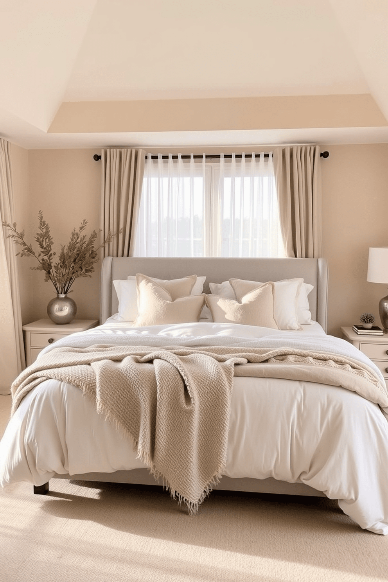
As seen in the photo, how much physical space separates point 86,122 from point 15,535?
10.6 ft

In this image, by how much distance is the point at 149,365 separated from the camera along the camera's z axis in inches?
105

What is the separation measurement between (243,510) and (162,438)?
22.5 inches

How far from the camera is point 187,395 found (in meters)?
2.51

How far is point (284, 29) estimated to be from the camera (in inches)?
145

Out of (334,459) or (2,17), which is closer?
(334,459)

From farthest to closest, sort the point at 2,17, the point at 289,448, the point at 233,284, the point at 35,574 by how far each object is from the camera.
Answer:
the point at 233,284
the point at 2,17
the point at 289,448
the point at 35,574

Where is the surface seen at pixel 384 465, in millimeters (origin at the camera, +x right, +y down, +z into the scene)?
(878, 803, 2361)

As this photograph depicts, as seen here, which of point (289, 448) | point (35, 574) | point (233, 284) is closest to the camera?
point (35, 574)

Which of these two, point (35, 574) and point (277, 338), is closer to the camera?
point (35, 574)

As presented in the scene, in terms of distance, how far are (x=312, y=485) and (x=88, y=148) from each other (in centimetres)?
379

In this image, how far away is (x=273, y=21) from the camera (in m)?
3.63

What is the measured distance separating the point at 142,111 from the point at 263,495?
10.2 ft

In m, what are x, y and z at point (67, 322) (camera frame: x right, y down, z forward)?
(-1.16, 0.29, 4.69)

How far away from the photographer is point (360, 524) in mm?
2342

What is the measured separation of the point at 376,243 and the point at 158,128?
7.32ft

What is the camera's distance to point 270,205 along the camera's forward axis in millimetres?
4797

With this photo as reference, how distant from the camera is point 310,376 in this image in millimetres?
2533

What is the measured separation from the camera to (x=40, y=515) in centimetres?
249

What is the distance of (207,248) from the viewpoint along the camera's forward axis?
16.1 feet

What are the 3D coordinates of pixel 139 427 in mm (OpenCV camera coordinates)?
(-257, 646, 2430)

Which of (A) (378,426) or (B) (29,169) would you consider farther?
(B) (29,169)

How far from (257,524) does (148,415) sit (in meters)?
0.73
